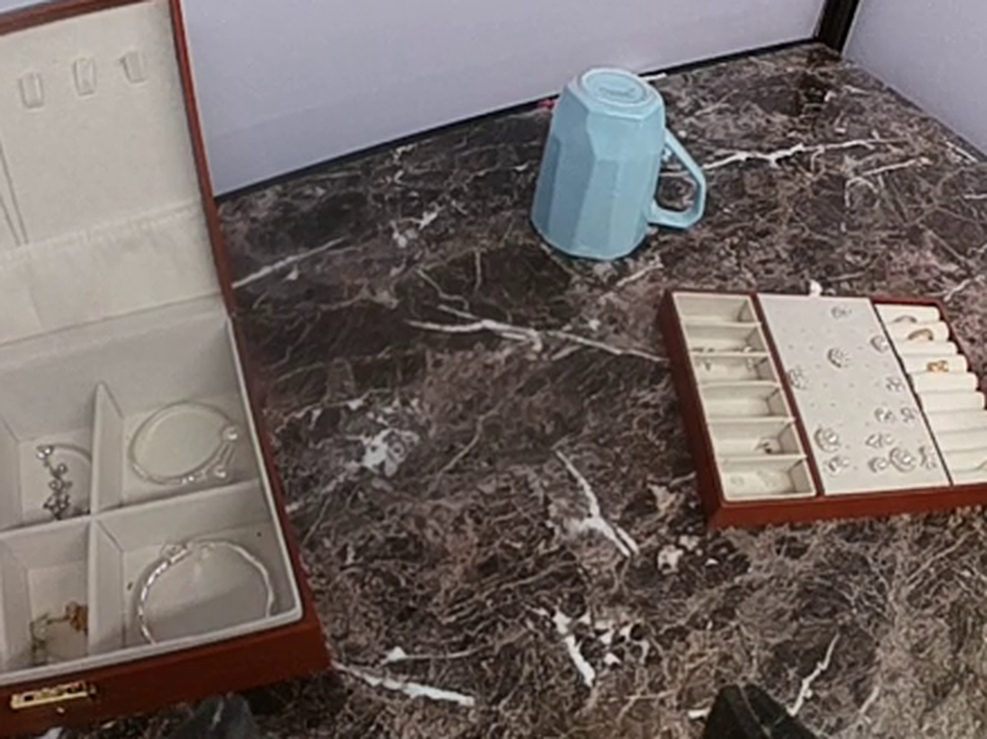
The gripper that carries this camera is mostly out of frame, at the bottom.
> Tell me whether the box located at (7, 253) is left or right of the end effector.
Left
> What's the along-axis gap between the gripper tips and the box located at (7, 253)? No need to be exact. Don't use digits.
Two hundred sixty millimetres
